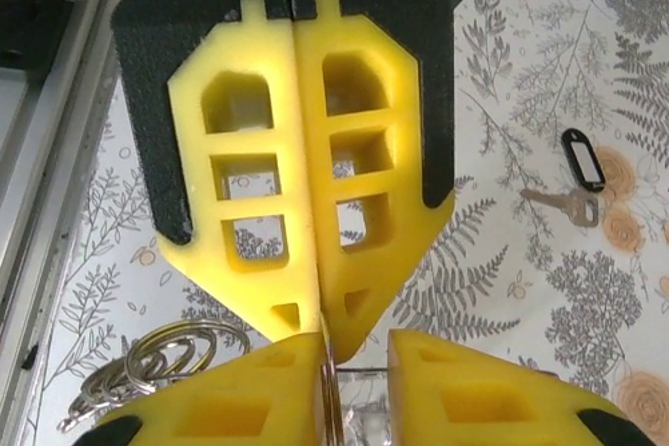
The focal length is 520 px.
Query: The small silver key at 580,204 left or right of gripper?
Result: Right.
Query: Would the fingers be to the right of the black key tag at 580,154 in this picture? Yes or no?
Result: No.
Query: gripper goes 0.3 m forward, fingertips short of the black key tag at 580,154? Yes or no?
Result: No.
